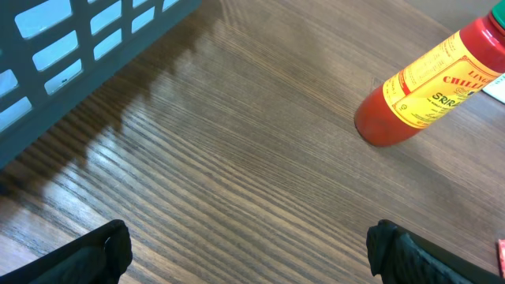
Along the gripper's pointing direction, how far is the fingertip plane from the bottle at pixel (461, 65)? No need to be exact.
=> 5 inches
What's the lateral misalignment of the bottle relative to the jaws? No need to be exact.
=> right: 6 inches
